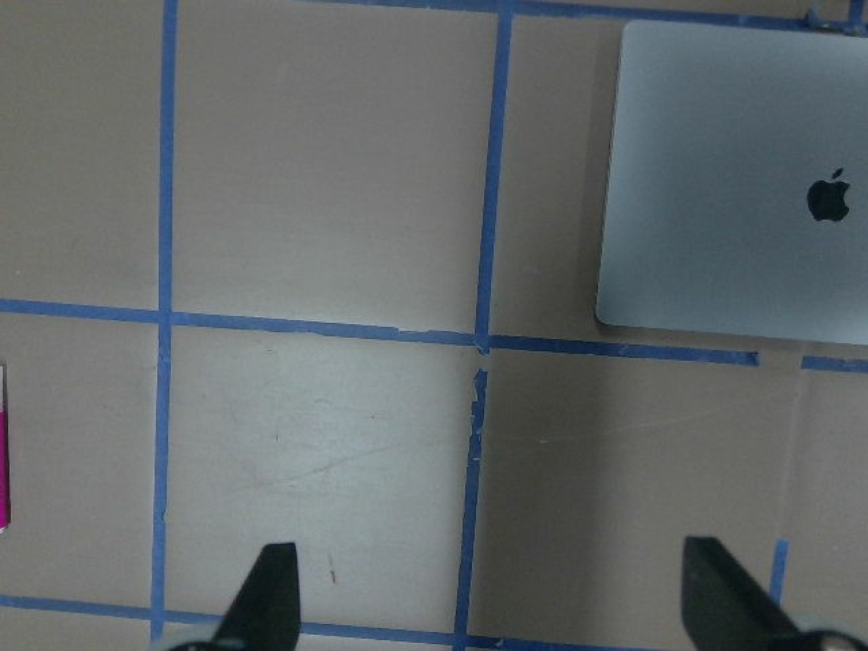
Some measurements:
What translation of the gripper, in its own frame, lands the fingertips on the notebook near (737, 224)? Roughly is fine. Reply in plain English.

198 millimetres to the right, 98 millimetres up and 302 millimetres forward from the fingertips.

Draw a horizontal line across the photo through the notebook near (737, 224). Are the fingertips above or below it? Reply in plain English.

In the photo, the fingertips are below the notebook near (737, 224).

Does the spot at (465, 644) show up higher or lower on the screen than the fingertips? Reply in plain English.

The spot at (465, 644) is lower in the camera image.

